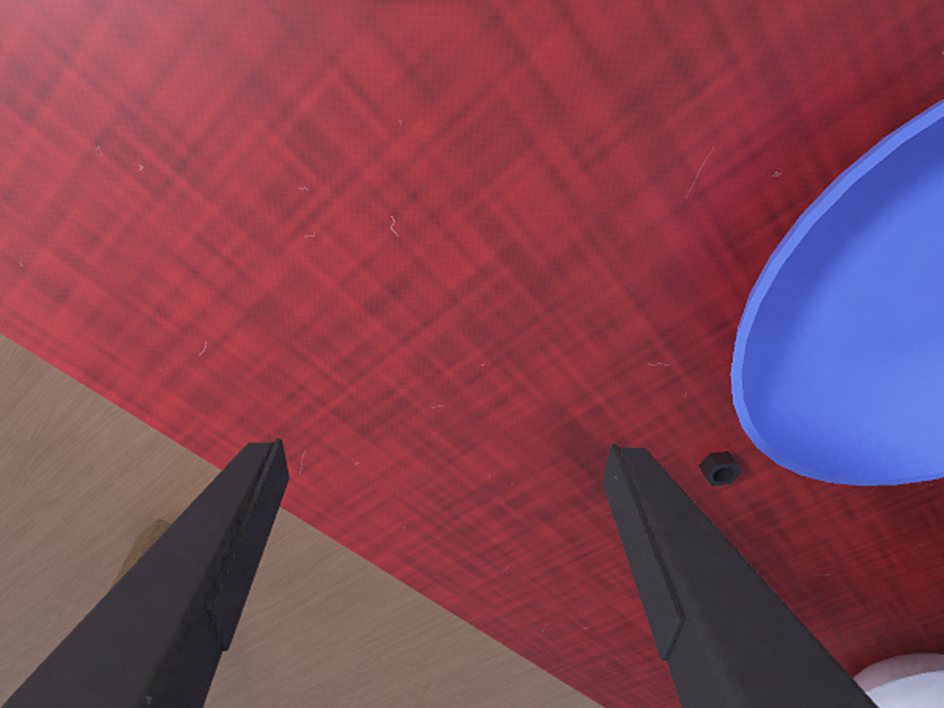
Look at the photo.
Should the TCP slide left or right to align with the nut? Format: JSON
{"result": "right"}
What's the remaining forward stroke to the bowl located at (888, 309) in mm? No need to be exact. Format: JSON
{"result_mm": 75}
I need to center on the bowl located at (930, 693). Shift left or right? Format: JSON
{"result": "right"}
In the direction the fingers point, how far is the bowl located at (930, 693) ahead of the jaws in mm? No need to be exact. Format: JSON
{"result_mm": 92}
